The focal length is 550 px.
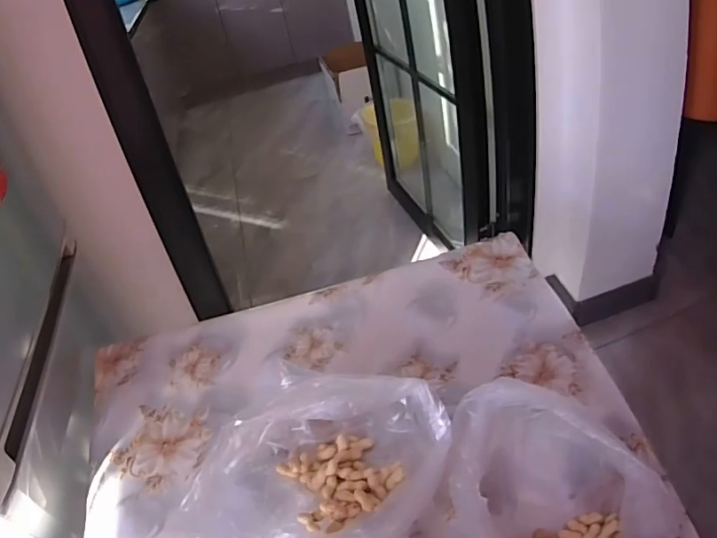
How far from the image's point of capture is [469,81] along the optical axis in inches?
41.39

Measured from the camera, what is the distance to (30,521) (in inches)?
20.27

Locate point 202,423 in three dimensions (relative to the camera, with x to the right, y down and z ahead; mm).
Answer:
(-187, 193, 630)

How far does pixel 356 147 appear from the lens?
2.23 m

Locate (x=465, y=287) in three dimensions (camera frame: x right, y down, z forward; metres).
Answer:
(0.149, 0.026, 0.743)

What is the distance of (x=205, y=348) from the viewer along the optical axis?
734 mm

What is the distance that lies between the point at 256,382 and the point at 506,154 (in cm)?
74.2

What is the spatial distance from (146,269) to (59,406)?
39.3cm

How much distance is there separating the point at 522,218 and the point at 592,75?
0.38m

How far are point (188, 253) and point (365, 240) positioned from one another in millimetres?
891

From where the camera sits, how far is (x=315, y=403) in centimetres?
49.6

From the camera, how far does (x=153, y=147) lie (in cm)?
87.8

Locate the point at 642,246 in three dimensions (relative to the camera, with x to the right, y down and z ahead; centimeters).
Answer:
(70.6, -4.6, 120.8)

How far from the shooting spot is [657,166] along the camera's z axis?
108.0 cm

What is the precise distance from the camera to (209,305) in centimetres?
110.2

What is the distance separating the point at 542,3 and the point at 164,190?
0.79m

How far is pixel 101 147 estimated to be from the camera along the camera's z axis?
832mm

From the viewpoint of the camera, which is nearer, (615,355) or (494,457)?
(494,457)

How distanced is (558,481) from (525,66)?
2.575ft
